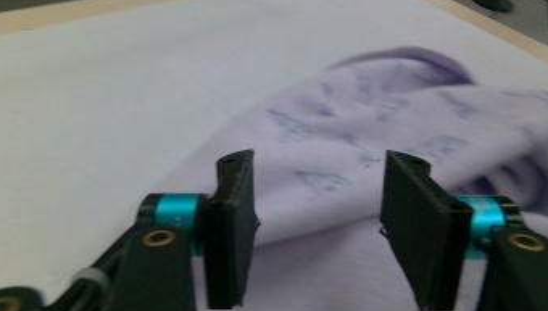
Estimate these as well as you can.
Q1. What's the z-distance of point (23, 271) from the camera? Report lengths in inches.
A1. 5.8in.

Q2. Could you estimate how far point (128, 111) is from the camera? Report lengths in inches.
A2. 8.7in.

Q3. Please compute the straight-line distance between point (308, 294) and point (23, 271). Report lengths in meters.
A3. 0.121m.

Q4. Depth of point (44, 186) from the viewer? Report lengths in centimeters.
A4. 17.7cm.

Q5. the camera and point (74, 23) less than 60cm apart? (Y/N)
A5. Y.

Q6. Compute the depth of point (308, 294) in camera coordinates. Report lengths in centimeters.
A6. 15.5cm.

